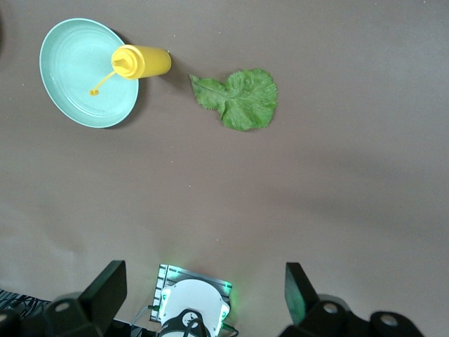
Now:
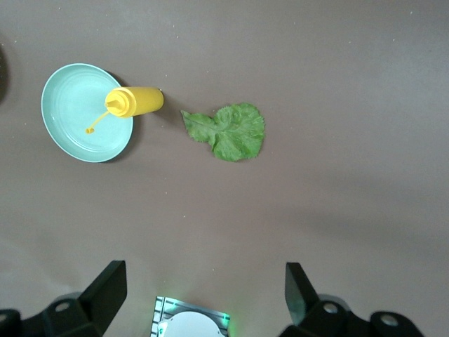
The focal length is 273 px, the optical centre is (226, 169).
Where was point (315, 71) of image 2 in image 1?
[335, 35]
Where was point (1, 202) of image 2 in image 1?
[1, 167]
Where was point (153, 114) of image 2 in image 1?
[159, 77]
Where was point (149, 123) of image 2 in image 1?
[155, 87]
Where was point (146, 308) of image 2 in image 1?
[150, 275]
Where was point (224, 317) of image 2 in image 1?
[226, 285]
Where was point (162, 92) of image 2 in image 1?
[170, 54]
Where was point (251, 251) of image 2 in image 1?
[256, 223]
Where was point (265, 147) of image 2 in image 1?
[276, 117]
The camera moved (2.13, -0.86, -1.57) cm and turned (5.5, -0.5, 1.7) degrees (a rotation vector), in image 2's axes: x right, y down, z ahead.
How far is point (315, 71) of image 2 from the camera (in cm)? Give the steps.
Same point in image 1: (335, 35)
Lens distortion: small
Corrected for the turn = (335, 35) rotated by (-5.5, 0.5, -1.7) degrees = (330, 63)
Shift in x = 330 − 315 = 15 px
Pixels from centre = 330 − 226 = 104 px
Depth = (focal length × move right − pixels from centre × move ahead) / shift = (273 × 2.13 − 104 × (-1.57)) / 15 = (581.49 − (-163.28)) / 15 = 744.77 / 15 = 49.7 cm
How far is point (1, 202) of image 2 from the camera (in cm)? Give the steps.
Same point in image 1: (1, 167)
Lens distortion: small
Corrected for the turn = (1, 167) rotated by (-5.5, 0.5, -1.7) degrees = (4, 200)
Shift in x = 4 − 1 = 3 px, too small to triangulate
Depth ≈ 66.9 cm
